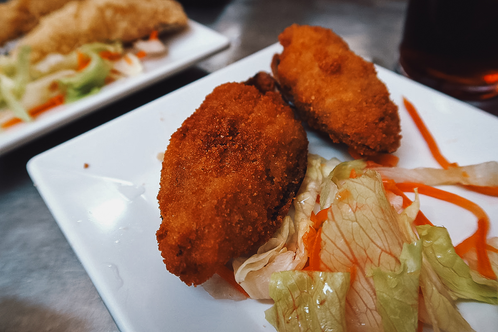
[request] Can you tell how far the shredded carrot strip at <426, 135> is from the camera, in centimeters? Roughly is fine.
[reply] 19
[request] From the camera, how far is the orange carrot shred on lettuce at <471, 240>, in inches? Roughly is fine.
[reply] 6
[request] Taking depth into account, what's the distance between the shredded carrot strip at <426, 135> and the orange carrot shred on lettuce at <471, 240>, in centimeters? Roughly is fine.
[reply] 5
